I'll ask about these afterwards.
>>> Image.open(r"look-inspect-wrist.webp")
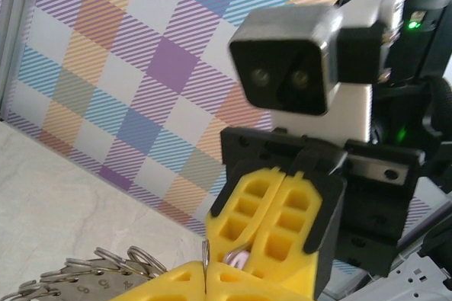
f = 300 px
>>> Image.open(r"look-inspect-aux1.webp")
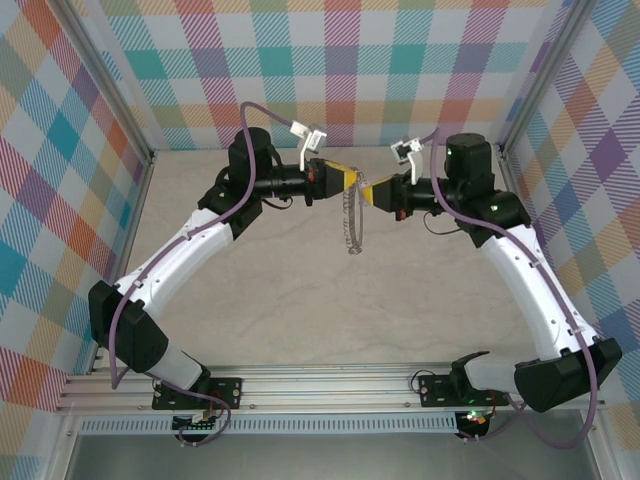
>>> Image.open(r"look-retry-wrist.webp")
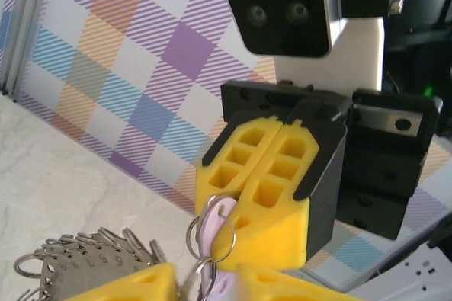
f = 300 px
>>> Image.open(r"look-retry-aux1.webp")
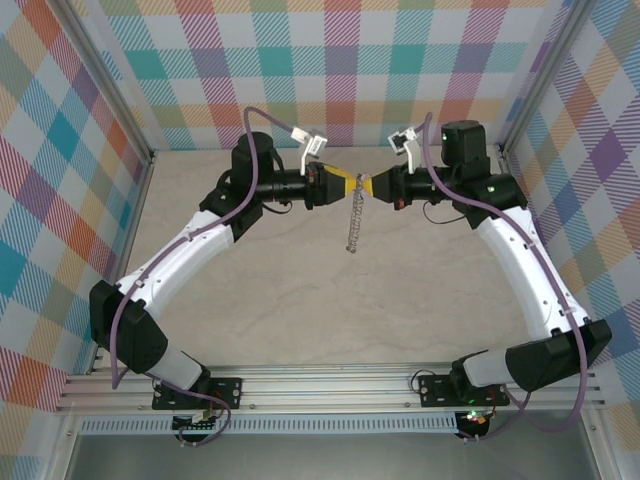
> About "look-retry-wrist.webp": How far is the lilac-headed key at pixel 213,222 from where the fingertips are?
Around 1.9 cm.
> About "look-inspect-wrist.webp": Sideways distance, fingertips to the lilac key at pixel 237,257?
1.2 cm right.
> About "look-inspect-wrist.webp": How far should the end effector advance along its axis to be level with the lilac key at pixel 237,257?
Around 1.8 cm.
